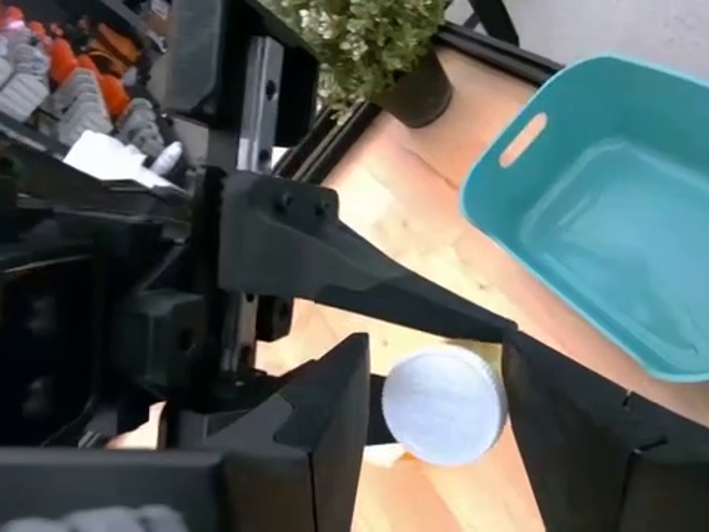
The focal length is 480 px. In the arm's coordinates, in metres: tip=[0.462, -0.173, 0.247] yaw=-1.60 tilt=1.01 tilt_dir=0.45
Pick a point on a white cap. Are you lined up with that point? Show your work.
White cap: pixel (442, 389)
Going straight down, the gripper lands at: (433, 349)
Error right in the picture ≈ 0.004 m
Error up in the picture ≈ -0.010 m
Picture right, in the arm's axes = (cos(yaw), sin(yaw)) = (cos(-1.60), sin(-1.60)) = (-0.029, -1.000)
Picture up, in the arm's axes = (-sin(yaw), cos(yaw)) = (1.000, -0.029)
Move = error right * picture right + error up * picture up = 0.004 * (-0.029, -1.000) + (-0.010) * (1.000, -0.029) = (-0.010, -0.004) m
New position = tip + move = (0.462, -0.173) + (-0.010, -0.004) = (0.452, -0.177) m
Distance to move = sqrt((-0.010)^2 + (-0.004)^2) = 0.011 m
Lined up (within 0.02 m)? 0.011 < 0.02, so yes
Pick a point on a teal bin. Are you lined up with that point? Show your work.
Teal bin: pixel (672, 204)
Going straight down, the gripper lands at: (433, 349)
Error right in the picture ≈ 0.055 m
Error up in the picture ≈ 0.160 m
Picture right, in the arm's axes = (cos(yaw), sin(yaw)) = (cos(-1.60), sin(-1.60)) = (-0.029, -1.000)
Picture up, in the arm's axes = (-sin(yaw), cos(yaw)) = (1.000, -0.029)
Move = error right * picture right + error up * picture up = 0.055 * (-0.029, -1.000) + 0.160 * (1.000, -0.029) = (0.158, -0.060) m
New position = tip + move = (0.462, -0.173) + (0.158, -0.060) = (0.620, -0.233) m
Distance to move = sqrt(0.158^2 + (-0.060)^2) = 0.169 m
Lined up (within 0.02 m)? 0.169 >= 0.02, so no
